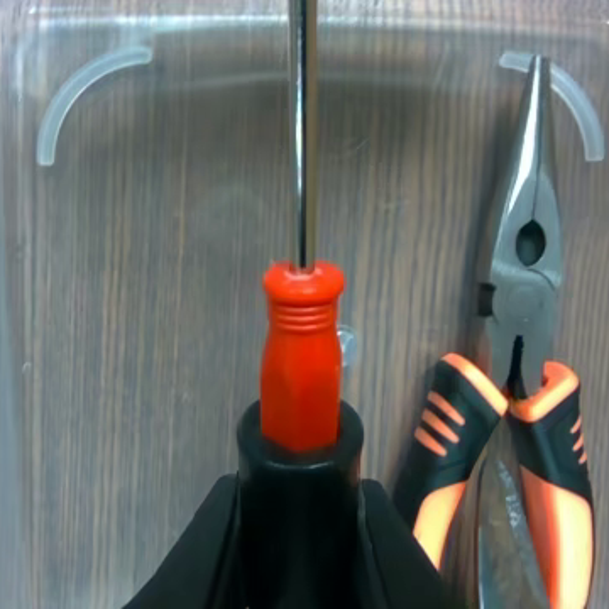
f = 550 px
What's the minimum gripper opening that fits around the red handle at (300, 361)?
0.010 m
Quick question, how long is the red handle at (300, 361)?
0.024 m
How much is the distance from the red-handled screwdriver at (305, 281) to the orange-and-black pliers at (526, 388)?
0.085 m
